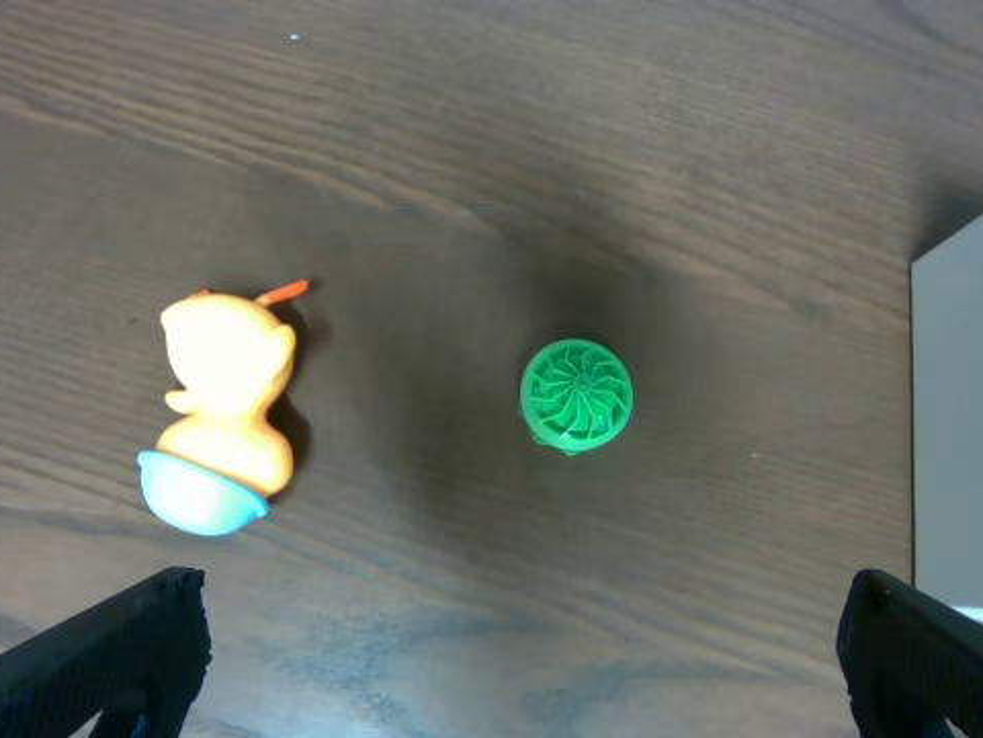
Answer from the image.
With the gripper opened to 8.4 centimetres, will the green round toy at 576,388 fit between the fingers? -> yes
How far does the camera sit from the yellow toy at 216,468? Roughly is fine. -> The yellow toy at 216,468 sits about 26 centimetres away.
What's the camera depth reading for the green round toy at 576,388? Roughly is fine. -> Roughly 30 centimetres from the viewpoint.
